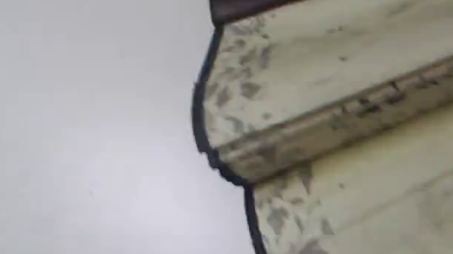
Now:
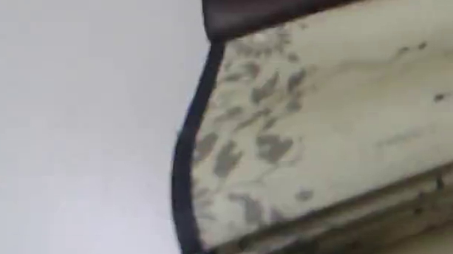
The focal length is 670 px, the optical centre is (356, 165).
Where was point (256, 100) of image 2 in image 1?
[242, 63]
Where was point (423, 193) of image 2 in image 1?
[334, 115]
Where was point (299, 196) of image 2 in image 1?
[264, 117]
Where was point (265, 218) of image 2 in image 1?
[245, 130]
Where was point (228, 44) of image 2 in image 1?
[226, 27]
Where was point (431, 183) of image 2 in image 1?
[338, 109]
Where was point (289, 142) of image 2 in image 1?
[259, 86]
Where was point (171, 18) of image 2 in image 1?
[189, 8]
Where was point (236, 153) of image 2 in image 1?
[229, 93]
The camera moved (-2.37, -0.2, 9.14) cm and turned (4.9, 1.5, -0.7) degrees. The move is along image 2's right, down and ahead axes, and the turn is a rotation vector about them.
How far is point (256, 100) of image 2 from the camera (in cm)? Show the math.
In image 1: (242, 63)
Lens distortion: small
Corrected for the turn = (242, 63) rotated by (-4.9, -1.5, 0.7) degrees = (226, 119)
Disparity in x = 226 - 256 = -30 px
Pixels from centre = 226 - 356 = -130 px
Depth = (focal length * move right - pixels from centre * move ahead) / disparity = (670 * (-2.37) - (-130) * 9.14) / (-30) = (-1587.9 - (-1188.2)) / (-30) = -399.7 / (-30) = 13.3 cm
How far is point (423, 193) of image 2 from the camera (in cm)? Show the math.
In image 1: (334, 115)
Lens distortion: small
Corrected for the turn = (334, 115) rotated by (-4.9, -1.5, 0.7) degrees = (317, 172)
Disparity in x = 317 - 423 = -106 px
Pixels from centre = 317 - 356 = -39 px
Depth = (focal length * move right - pixels from centre * move ahead) / disparity = (670 * (-2.37) - (-39) * 9.14) / (-106) = (-1587.9 - (-356.46)) / (-106) = -1231.44 / (-106) = 11.6 cm
